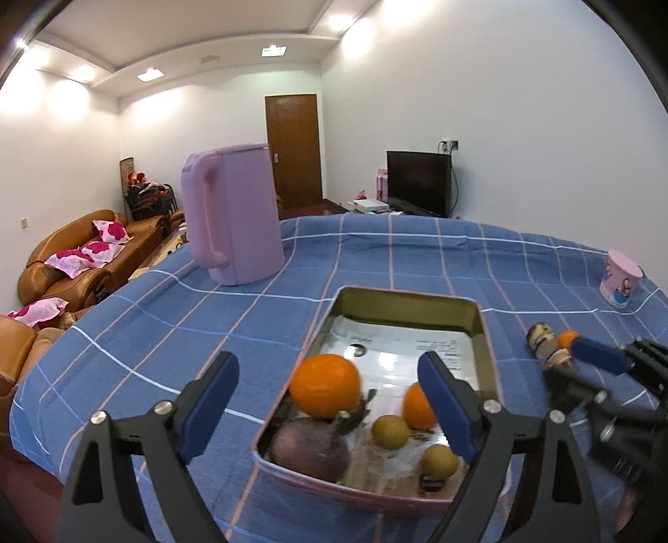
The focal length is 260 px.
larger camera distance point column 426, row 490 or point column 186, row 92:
point column 186, row 92
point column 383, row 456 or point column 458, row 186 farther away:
point column 458, row 186
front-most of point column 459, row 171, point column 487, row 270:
point column 487, row 270
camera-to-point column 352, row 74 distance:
2.33 metres
